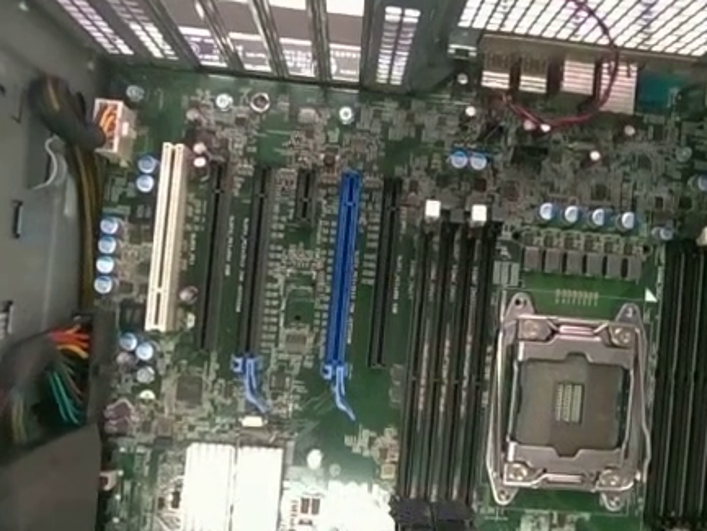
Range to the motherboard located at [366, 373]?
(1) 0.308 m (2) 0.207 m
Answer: 1
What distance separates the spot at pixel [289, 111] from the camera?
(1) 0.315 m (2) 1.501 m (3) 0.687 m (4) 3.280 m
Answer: 1
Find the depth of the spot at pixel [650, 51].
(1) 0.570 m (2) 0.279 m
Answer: 2
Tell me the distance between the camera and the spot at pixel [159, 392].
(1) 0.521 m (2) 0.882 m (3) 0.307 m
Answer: 3
